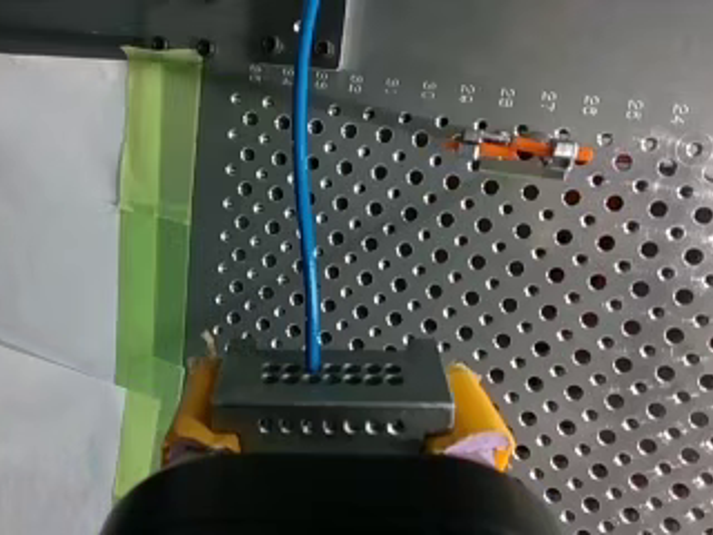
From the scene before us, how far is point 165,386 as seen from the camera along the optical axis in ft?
1.427

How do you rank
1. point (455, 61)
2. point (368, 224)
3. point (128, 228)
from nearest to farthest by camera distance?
point (455, 61)
point (368, 224)
point (128, 228)

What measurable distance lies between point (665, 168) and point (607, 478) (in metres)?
0.164

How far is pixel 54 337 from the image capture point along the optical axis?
458mm

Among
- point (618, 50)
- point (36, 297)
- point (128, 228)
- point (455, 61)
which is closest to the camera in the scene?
point (618, 50)

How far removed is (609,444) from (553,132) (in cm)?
16.6

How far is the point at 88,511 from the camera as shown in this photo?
47.5 cm

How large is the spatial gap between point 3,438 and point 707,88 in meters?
0.508

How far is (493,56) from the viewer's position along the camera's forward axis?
0.347 m

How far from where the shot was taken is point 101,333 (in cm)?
44.4

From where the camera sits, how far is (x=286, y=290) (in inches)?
15.72

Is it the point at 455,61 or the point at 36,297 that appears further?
the point at 36,297

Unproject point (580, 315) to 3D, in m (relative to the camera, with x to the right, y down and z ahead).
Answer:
(0.116, 0.025, 0.355)

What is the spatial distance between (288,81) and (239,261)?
109 mm

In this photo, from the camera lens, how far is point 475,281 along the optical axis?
0.367 metres

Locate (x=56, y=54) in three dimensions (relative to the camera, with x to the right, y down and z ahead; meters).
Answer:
(-0.189, -0.134, 0.420)

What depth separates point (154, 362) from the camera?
434 mm

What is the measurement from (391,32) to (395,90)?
0.029 metres

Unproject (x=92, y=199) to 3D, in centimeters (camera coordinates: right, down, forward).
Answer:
(-17.1, -4.4, 43.0)

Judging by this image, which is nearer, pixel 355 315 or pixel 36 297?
pixel 355 315

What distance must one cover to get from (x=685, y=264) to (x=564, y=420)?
100 millimetres

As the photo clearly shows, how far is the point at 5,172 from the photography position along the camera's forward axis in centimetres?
44.9

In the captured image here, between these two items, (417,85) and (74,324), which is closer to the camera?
(417,85)
